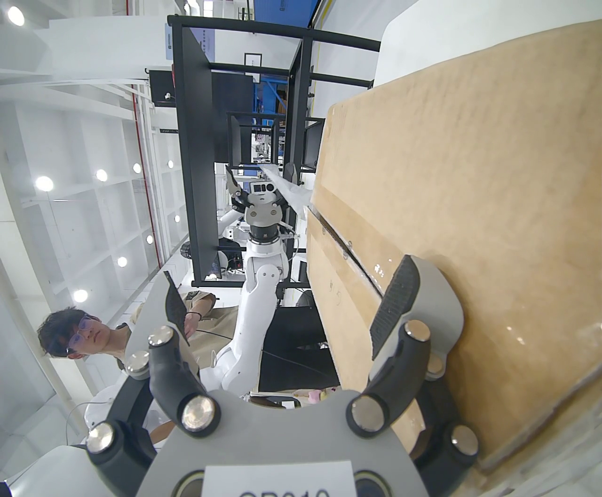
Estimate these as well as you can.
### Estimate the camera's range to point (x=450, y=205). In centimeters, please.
8.2 centimeters

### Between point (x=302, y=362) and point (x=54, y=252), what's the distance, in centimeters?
461.7 centimeters

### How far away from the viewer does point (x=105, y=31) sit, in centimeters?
268.6 centimeters

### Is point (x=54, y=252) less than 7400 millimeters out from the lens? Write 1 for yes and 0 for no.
1

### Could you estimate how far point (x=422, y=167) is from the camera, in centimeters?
9.8 centimeters

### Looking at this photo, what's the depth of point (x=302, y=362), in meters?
0.827 meters

